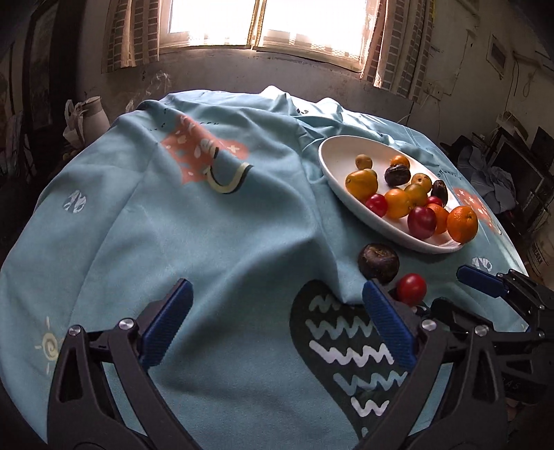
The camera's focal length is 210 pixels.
**Question:** As seen in the photo, which lies farther from the camera: the point at (195, 114) or the point at (297, 361)?
**Answer:** point at (195, 114)

**Question:** how far the point at (105, 141) from the point at (297, 361)
Give it in mm.
**Answer:** 385

**Question:** What distance separates the point at (186, 306) from the camera? Give it in mm.
**Answer:** 101

**Question:** Please report the distance between the lens and the point at (381, 154). Give it in mm.
**Answer:** 348

**Question:** i need the depth for the point at (178, 135)
Give it in mm.
**Answer:** 273

**Question:** Tell me the distance from the camera to the point at (377, 353). Give it in mm.
**Answer:** 131

